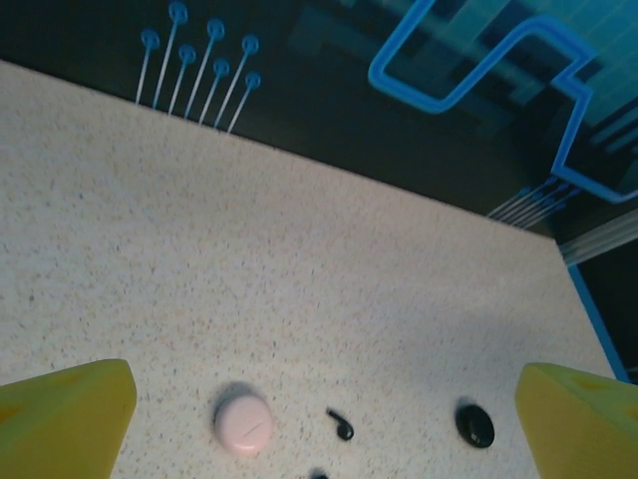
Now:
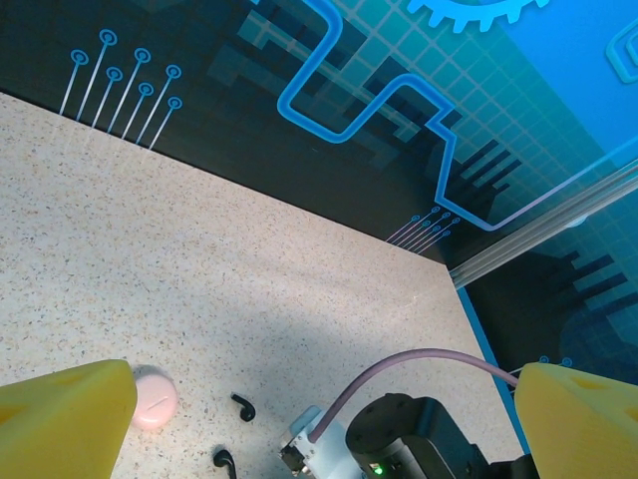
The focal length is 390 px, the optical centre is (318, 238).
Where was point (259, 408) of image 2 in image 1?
[357, 424]
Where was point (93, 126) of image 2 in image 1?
[169, 114]
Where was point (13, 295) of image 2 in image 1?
[104, 312]
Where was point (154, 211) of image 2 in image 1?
[236, 204]
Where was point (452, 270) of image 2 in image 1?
[562, 246]
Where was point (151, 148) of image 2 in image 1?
[229, 131]
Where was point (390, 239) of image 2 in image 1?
[491, 215]
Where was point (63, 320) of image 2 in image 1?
[153, 337]
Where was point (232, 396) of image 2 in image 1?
[328, 412]
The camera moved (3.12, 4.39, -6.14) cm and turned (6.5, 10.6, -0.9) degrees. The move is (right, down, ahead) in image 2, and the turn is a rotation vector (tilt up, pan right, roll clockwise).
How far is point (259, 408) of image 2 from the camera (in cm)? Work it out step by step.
Match in image 1: (357, 424)
Lens distortion: small
Corrected for the turn = (357, 424) rotated by (-6.5, -10.6, 0.9) degrees = (281, 482)
Parallax in y = 482 - 408 = 74 px
Pixels from centre = 482 - 238 = 244 px
Depth = (focal length * move down - pixels from centre * move ahead) / parallax = (390 * 4.39 - 244 * (-6.14)) / 74 = (1712.1 - (-1498.16)) / 74 = 3210.26 / 74 = 43.4 cm
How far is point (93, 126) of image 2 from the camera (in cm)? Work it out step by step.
Match in image 1: (169, 114)
Lens distortion: small
Corrected for the turn = (169, 114) rotated by (-6.5, -10.6, 0.9) degrees = (87, 149)
Parallax in y = 149 - 126 = 23 px
Pixels from centre = 149 - 238 = -89 px
Depth = (focal length * move down - pixels from centre * move ahead) / parallax = (390 * 4.39 - (-89) * (-6.14)) / 23 = (1712.1 - 546.46) / 23 = 1165.64 / 23 = 50.7 cm
